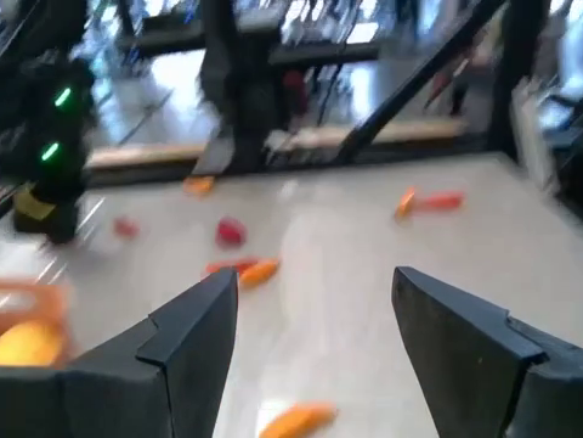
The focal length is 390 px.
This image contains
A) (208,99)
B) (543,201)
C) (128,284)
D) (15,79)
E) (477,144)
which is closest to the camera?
(15,79)

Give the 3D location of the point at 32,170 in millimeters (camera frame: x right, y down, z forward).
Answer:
(-259, -48, 383)

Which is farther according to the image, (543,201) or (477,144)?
(477,144)

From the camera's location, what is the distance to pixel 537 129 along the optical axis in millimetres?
495

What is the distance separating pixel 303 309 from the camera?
0.348 metres

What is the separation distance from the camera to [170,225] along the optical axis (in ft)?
1.610

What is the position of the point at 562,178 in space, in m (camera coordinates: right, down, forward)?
(0.390, -0.059, 0.572)

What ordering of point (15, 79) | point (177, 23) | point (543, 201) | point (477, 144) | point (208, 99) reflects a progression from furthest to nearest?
point (177, 23)
point (477, 144)
point (208, 99)
point (543, 201)
point (15, 79)

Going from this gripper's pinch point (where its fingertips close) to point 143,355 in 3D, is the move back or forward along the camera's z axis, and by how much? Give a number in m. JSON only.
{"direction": "back", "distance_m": 0.049}

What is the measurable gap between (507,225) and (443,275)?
112mm

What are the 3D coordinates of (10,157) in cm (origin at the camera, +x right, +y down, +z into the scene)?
(-27.1, -5.9, 36.9)

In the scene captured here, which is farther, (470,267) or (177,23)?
(177,23)

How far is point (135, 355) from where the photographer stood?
0.060m

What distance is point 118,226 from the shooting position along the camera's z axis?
1.638 feet

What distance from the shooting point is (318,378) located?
288mm

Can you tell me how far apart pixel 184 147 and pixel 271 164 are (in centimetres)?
19.0

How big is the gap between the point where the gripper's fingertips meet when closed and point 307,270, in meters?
0.286

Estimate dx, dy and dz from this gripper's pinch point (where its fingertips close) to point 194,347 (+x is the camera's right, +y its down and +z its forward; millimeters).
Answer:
(-24, 3, -40)

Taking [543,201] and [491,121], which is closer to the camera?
[543,201]

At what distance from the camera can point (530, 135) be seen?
19.54 inches

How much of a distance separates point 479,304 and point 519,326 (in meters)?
0.010

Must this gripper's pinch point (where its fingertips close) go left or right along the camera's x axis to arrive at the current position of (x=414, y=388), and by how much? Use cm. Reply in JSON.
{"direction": "right", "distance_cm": 7.8}

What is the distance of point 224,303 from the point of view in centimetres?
8.7

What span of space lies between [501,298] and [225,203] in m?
0.339

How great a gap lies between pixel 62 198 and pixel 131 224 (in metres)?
0.112

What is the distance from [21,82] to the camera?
34.1 centimetres

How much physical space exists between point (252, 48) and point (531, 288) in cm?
42.8
